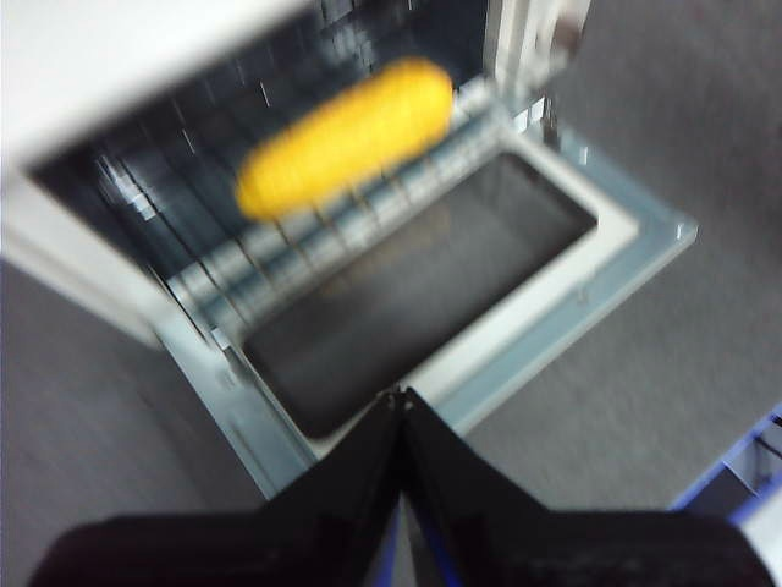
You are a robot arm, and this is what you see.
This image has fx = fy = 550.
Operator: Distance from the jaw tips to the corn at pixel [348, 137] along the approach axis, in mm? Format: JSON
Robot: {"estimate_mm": 203}
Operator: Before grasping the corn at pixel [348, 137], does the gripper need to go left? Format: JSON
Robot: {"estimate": true}
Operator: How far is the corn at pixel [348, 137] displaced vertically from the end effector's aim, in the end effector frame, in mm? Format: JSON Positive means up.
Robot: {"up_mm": 45}
